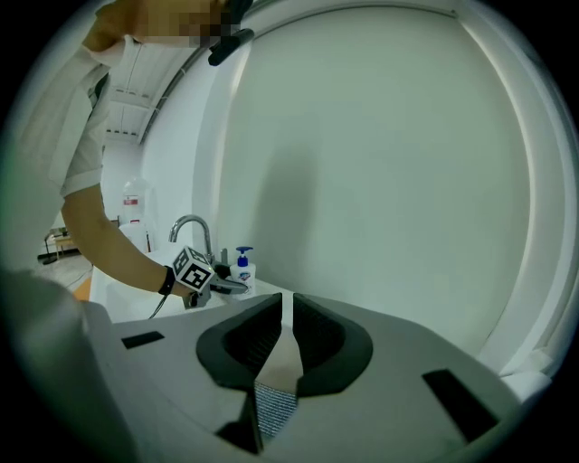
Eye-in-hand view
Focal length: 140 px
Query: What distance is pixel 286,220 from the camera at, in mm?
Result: Around 525 mm.
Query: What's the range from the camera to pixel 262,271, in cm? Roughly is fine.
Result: Pixel 262,271 sits about 60 cm away.
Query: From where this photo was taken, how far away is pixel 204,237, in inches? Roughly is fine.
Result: Estimated at 17 in.
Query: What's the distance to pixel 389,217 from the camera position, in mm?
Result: Depth: 361 mm.
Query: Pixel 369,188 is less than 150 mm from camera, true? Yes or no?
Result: no
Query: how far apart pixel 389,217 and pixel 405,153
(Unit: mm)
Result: I'd say 213 mm.
